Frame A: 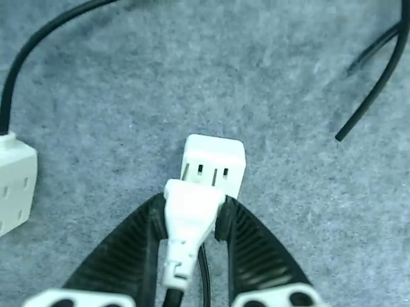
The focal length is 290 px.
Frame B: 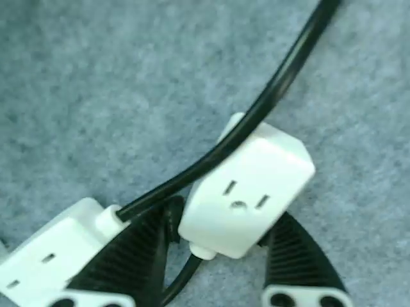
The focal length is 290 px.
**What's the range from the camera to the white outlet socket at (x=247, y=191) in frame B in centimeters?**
11

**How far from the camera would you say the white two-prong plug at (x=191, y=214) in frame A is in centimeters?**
12

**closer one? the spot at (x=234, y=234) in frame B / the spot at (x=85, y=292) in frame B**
spot at (x=85, y=292) in frame B

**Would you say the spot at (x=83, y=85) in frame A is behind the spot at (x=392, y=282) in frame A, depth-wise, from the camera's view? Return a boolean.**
false

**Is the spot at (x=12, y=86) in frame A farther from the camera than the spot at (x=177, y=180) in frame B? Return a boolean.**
true

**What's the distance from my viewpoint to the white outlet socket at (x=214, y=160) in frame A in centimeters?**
13

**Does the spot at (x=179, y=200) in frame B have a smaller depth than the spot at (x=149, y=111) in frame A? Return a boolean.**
true

